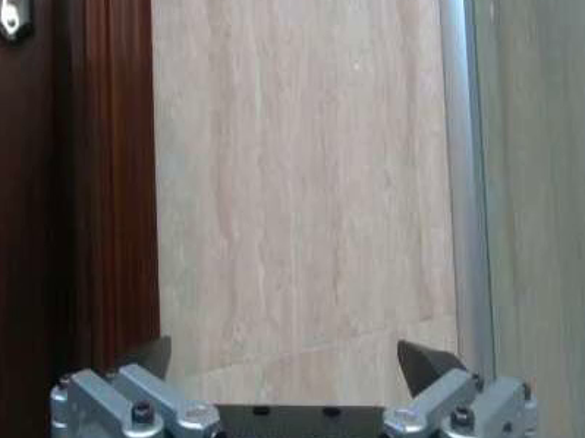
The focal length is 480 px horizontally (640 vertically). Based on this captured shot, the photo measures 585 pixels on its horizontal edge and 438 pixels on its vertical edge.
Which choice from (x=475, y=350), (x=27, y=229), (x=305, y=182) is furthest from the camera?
(x=475, y=350)

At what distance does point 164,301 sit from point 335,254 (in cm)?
23.7

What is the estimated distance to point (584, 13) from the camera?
1.129 meters

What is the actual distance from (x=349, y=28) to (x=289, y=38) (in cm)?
10.9

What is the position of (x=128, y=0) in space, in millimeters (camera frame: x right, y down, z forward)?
(-167, -166, 465)

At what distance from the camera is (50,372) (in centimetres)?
51.3

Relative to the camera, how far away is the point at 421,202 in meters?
0.742

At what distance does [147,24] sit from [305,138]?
22.8cm

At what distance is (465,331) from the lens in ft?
2.522

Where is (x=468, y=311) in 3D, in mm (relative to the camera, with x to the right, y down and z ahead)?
(273, 107, 766)

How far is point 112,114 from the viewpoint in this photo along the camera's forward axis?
455 millimetres

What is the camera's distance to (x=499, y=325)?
837mm

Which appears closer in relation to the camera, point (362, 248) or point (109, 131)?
point (109, 131)

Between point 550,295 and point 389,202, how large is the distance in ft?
1.457

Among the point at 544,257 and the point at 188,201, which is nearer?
the point at 188,201

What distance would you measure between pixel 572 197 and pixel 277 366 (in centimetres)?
78.6

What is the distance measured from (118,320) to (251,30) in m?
0.299

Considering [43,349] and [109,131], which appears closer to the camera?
[109,131]

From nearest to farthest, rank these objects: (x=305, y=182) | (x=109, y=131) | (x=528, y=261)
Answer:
(x=109, y=131) < (x=305, y=182) < (x=528, y=261)

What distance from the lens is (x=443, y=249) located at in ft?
2.515

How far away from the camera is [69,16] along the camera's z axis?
483 mm

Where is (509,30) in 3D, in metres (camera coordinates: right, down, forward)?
(0.414, -0.273, 0.926)

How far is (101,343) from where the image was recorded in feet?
1.464
